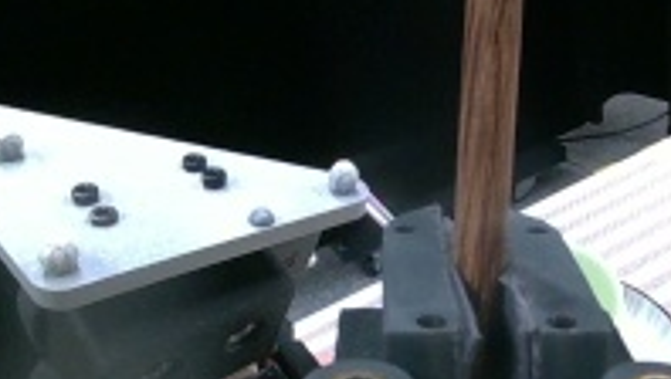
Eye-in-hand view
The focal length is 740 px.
What's the depth to pixel 364,1?
=> 129.9 centimetres
Seen from the camera, which is farther off, pixel 174,42 or pixel 184,289?
=> pixel 174,42
what is distance of pixel 594,42 to the camera
=> 164.2 centimetres
depth from camera for pixel 110,45
=> 114.5 centimetres
Now find how far pixel 110,45 is from pixel 184,289.
=> 107.1 centimetres
Tell me the distance from the viewpoint to pixel 144,299.
=> 14.0 centimetres
